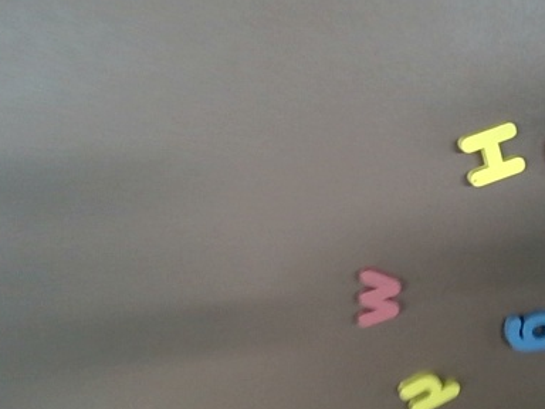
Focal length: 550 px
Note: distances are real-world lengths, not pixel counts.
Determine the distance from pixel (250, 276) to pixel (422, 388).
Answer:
129 mm.
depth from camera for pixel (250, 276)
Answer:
327 mm.
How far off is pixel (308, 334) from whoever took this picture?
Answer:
333 mm.
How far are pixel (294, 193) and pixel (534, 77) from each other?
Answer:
148 mm.
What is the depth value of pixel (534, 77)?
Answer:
292 mm.
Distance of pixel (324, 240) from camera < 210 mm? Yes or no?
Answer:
No.
